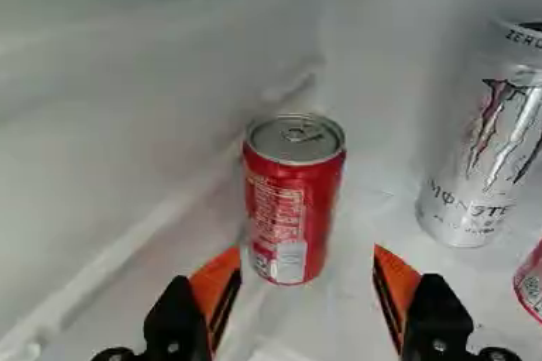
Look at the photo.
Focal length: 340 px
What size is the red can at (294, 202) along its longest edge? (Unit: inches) 4.3 inches
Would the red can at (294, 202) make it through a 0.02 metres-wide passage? no
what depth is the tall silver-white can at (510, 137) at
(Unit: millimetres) 195 millimetres
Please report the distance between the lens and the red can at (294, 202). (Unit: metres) 0.177 metres
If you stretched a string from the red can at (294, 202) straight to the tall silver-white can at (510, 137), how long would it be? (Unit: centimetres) 13.1 centimetres
